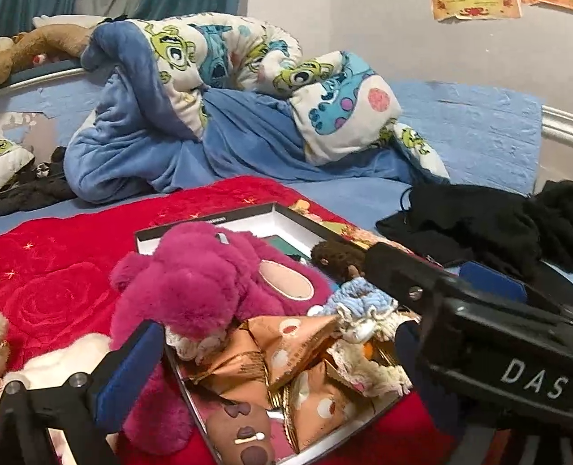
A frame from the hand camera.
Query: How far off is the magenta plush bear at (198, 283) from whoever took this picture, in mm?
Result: Approximately 142 mm
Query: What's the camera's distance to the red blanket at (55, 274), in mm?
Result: Approximately 273 mm
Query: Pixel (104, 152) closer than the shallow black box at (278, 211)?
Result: No
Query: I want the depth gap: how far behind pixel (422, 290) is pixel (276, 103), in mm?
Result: Approximately 741 mm
